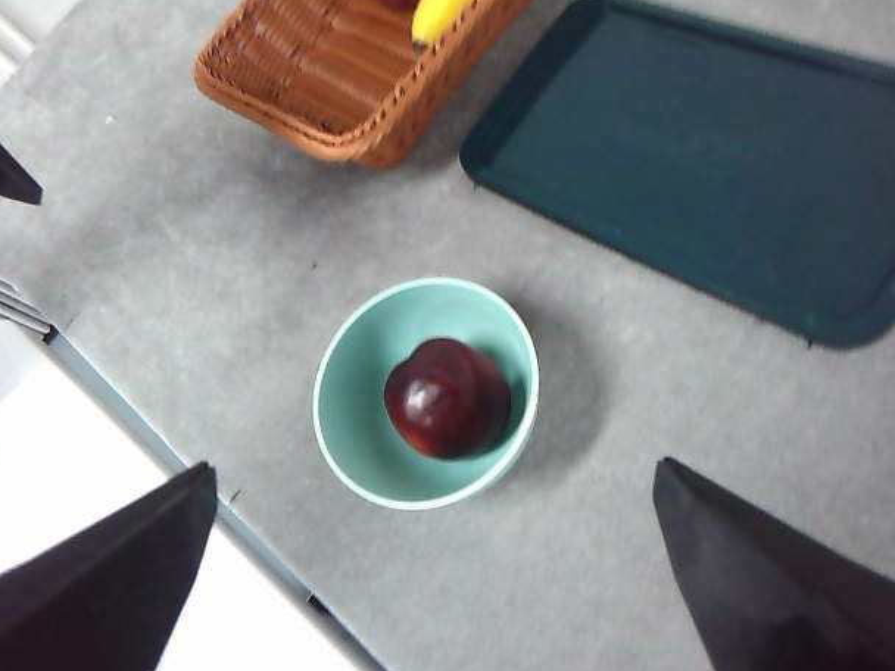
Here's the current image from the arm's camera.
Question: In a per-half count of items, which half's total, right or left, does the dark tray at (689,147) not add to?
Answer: Left

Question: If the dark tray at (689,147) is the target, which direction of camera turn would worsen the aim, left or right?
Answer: Left

